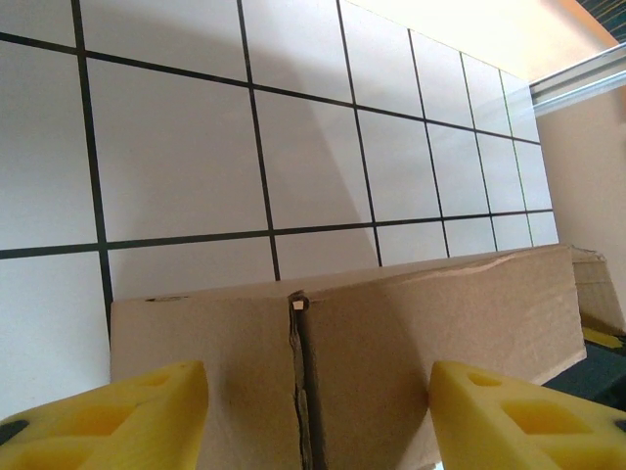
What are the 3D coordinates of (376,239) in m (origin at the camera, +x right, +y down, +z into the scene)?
(0.053, 0.002, 0.315)

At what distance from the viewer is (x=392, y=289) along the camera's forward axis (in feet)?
0.31

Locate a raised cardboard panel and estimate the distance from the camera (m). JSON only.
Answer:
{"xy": [420, 323], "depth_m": 0.097}

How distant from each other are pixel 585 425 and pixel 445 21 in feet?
1.38

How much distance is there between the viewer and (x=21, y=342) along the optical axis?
0.540 feet

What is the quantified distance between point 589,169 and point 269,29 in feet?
1.72

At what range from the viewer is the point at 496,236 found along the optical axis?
0.44m

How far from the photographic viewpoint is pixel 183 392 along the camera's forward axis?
0.08 meters

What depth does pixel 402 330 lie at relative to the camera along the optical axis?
0.303ft

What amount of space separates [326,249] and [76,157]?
16.3 cm

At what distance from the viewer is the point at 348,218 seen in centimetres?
29.8

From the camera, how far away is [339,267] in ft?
0.94

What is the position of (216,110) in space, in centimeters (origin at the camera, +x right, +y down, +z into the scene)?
(-5.9, -7.9, 24.0)

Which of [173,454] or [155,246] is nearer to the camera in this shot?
[173,454]

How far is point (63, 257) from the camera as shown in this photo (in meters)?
0.18

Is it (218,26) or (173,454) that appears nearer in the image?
(173,454)

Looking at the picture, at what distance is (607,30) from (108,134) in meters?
0.56
